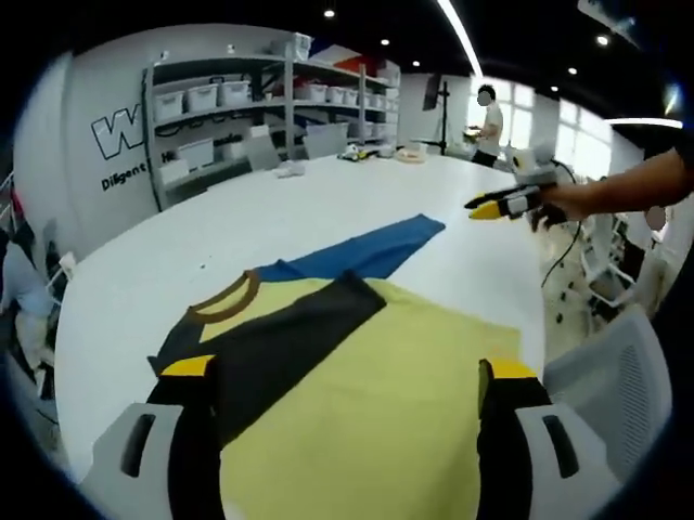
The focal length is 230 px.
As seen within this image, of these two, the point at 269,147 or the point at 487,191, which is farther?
the point at 269,147

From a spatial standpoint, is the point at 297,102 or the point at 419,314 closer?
the point at 419,314

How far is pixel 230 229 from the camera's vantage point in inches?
20.73

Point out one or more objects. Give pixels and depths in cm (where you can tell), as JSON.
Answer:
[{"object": "blue rectangular template", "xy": [369, 247], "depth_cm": 44.0}, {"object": "person", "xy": [488, 125]}, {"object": "brown collar", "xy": [226, 298], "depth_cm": 32.0}, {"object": "grey chair", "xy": [607, 379]}, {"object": "yellow garment", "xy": [380, 401], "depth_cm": 20.3}, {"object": "white table", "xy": [163, 271], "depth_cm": 37.3}]

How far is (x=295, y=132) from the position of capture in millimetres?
2912

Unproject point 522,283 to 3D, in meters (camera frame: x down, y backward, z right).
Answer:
(0.047, -0.354, 0.330)

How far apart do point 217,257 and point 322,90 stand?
116.04 inches

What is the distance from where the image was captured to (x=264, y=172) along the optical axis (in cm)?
104.8

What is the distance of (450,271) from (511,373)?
0.328 meters

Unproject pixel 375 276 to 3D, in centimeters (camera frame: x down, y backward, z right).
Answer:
(2.8, -36.8, 3.9)

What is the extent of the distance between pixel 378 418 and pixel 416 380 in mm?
61

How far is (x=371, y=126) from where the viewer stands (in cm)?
363.1

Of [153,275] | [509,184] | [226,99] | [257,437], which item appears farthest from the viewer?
[226,99]

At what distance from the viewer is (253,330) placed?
10.58 inches

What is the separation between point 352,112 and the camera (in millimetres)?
3456

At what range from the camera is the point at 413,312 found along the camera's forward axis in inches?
12.13

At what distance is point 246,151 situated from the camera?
5.890 ft

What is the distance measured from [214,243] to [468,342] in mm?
536
